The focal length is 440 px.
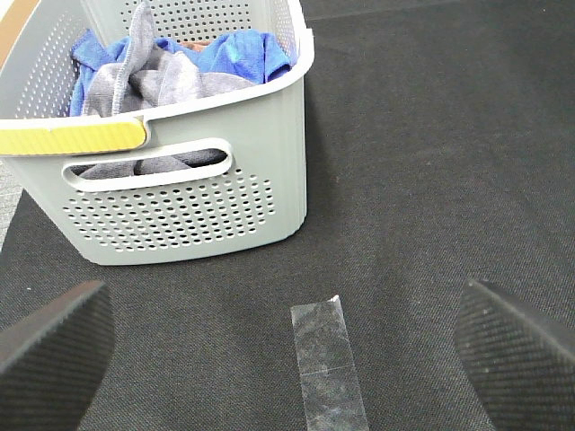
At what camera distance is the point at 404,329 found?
0.374 m

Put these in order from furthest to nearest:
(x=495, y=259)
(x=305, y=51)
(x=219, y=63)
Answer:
(x=219, y=63) → (x=495, y=259) → (x=305, y=51)

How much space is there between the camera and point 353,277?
0.410 meters

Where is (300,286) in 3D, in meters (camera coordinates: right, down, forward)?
(0.014, 0.084, 0.408)

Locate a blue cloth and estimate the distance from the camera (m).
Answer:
[243,49], 0.509 m

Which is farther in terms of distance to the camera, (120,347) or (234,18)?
(234,18)

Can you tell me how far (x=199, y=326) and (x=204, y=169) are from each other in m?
0.148

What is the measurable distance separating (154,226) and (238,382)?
146mm

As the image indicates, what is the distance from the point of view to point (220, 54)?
0.512m

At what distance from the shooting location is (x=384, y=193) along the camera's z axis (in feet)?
1.551

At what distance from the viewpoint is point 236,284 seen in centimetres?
41.5

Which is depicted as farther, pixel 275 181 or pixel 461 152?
pixel 461 152

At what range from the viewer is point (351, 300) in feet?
1.296

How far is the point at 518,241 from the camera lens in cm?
42.1

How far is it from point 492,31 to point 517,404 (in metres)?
0.679

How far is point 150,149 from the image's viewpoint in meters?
0.304

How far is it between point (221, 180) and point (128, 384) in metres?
0.183

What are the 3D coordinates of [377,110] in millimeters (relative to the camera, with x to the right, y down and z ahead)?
(116, -108, 562)
